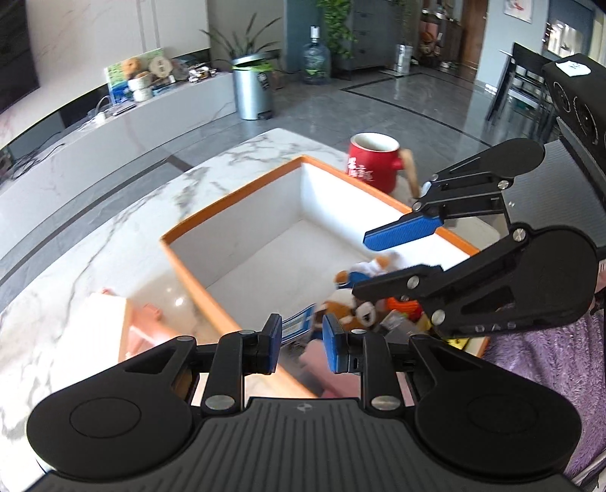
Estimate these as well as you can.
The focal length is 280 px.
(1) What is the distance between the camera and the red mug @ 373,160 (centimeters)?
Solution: 37.7 centimeters
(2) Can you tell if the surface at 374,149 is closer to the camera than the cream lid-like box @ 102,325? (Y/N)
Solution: N
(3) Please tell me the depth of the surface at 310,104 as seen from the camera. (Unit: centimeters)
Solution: 176.4 centimeters
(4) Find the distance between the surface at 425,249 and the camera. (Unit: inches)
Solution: 10.7 inches
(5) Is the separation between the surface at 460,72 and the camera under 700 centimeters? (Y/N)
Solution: Y
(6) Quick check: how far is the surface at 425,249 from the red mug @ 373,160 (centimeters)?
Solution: 16.7 centimeters
